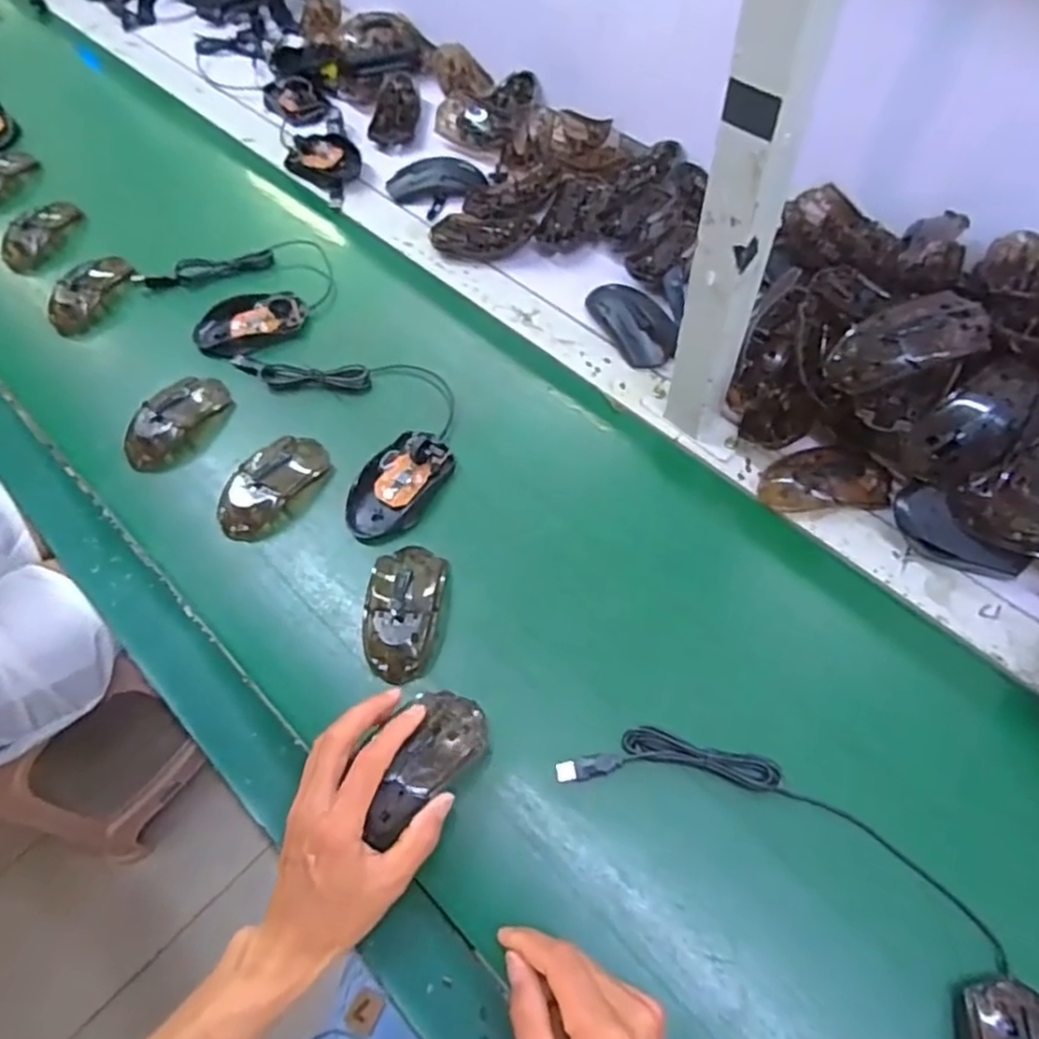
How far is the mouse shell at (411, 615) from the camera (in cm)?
55.1
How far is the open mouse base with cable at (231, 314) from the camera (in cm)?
74.7
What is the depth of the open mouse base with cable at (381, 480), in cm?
65.4
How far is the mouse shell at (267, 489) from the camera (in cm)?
61.8
